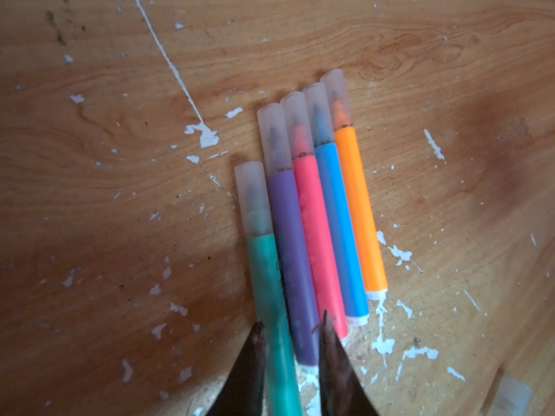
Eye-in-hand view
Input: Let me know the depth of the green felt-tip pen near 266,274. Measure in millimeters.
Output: Somewhere near 118 millimeters.
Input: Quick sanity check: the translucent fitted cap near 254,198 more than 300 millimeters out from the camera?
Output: no
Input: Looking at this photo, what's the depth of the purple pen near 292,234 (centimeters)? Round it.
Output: I'd estimate 12 centimeters.
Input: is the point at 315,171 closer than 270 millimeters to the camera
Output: yes
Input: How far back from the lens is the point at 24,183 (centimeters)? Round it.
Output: It's about 10 centimeters away.
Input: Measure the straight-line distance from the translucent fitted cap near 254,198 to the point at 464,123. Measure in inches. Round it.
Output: About 8 inches, straight-line.
